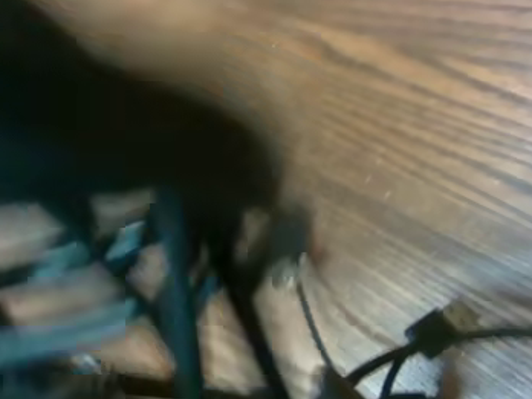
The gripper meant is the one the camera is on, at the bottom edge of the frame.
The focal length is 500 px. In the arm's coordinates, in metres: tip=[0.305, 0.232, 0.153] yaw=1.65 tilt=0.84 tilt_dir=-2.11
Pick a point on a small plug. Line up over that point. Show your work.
Small plug: pixel (437, 330)
Going straight down, the gripper lands at: (472, 292)
Gap right in the picture ≈ -0.015 m
Gap up in the picture ≈ -0.019 m
Picture right, in the arm's axes = (cos(yaw), sin(yaw)) = (cos(1.65), sin(1.65)) = (-0.079, 0.997)
Picture up, in the arm's axes = (-sin(yaw), cos(yaw)) = (-0.997, -0.079)
Move = gap right × picture right + gap up × picture up = -0.015 × (-0.079, 0.997) + (-0.019) × (-0.997, -0.079) = (0.020, -0.013) m
New position = tip + move = (0.305, 0.232) + (0.020, -0.013) = (0.325, 0.219) m
Distance to move = √(0.020² + (-0.013)²) = 0.024 m
Lined up to begin with (within 0.02 m)? 0.024 ≥ 0.02, so no
